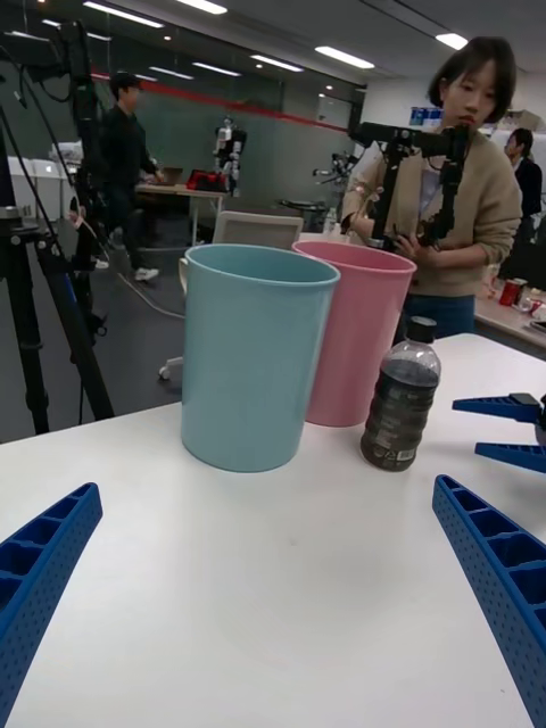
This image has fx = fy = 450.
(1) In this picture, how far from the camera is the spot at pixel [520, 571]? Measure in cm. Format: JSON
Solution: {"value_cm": 11.2}
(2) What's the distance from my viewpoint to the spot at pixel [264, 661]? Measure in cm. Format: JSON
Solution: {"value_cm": 29.3}
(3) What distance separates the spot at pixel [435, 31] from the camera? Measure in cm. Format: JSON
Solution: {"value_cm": 428.2}
